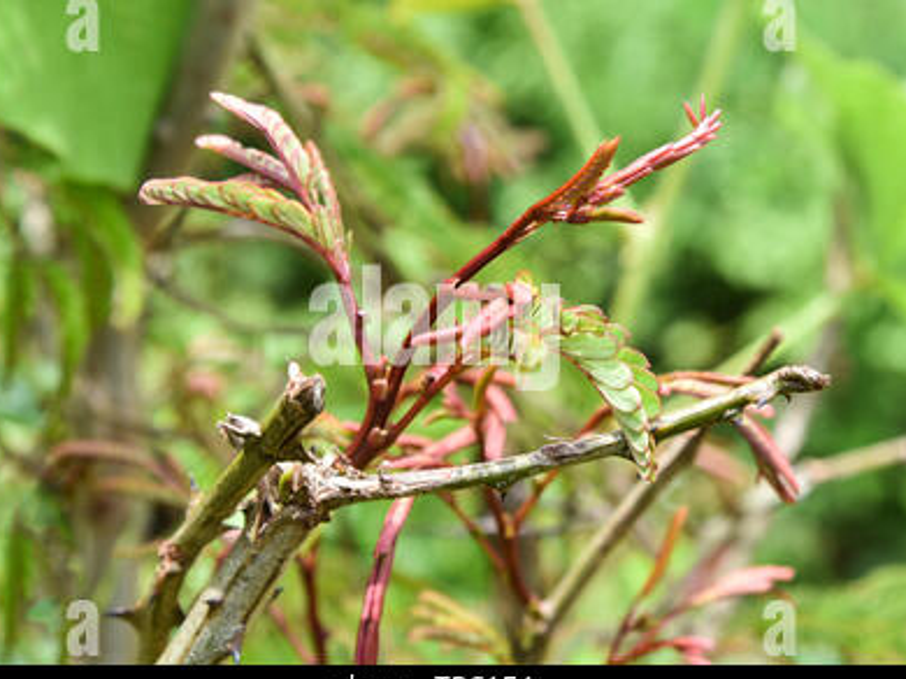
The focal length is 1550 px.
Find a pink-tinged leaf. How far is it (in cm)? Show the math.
Pixel: (233, 201)
Edges: (145, 184), (310, 219)
Apparent size = sqrt((310 - 145)^2 + (219 - 184)^2) = 169 px
Actual size ≈ 2.7 cm
Depth = focal length * actual size / apparent size = 1550 * 2.7 / 169 = 24.8 cm
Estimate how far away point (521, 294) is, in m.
0.24
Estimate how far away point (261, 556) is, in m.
0.25
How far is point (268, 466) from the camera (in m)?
0.24
